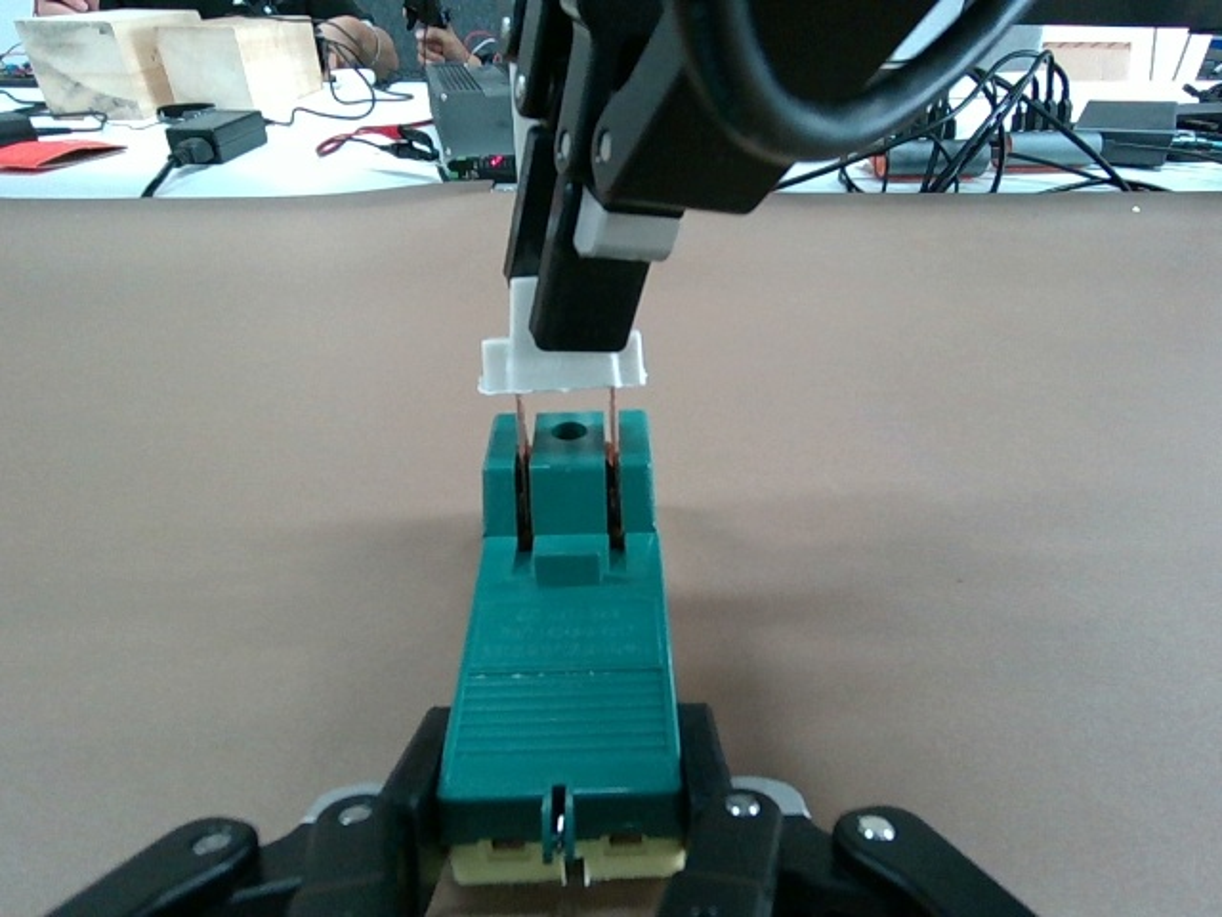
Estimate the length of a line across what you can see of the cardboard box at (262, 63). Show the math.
Real size ≈ 17.5 cm
Edge pixels: (165, 63), (317, 63)
Size in the image = 317 − 165 = 152 px
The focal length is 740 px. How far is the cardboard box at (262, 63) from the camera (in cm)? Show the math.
Distance = focal length × real size / size in the image = 740 × 17.5 / 152 = 85.2 cm
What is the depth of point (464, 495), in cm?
24.1
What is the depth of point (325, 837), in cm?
10.9
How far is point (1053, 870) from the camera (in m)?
0.14
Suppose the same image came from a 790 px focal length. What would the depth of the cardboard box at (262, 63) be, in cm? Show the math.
Distance = focal length × real size / size in the image = 790 × 17.5 / 152 = 91.0 cm
